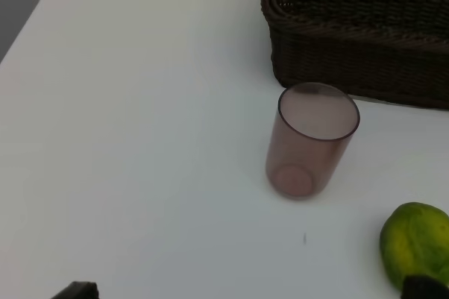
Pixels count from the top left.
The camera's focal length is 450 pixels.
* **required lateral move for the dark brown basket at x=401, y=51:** Right.
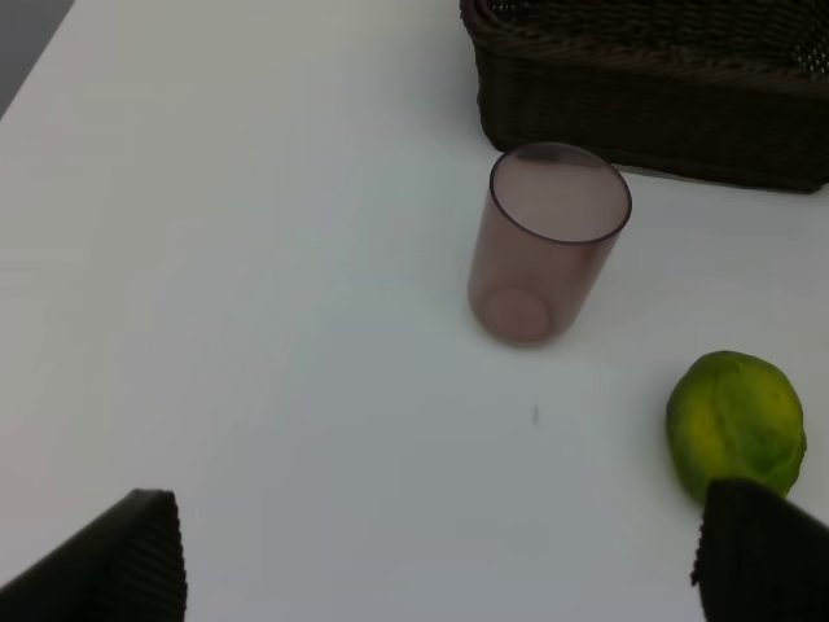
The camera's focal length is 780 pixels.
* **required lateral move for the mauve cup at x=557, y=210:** Right.
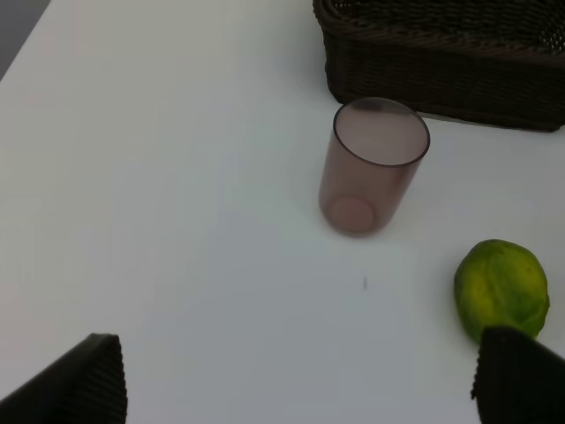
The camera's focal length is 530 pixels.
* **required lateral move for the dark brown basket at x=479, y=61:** Right.
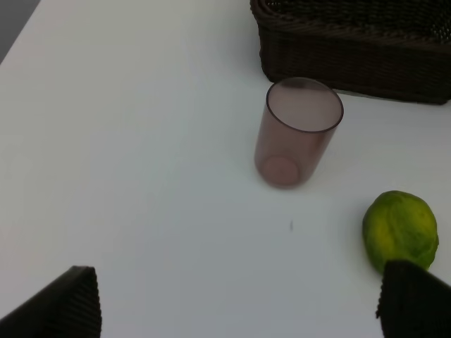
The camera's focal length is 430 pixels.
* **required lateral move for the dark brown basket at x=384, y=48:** Right.
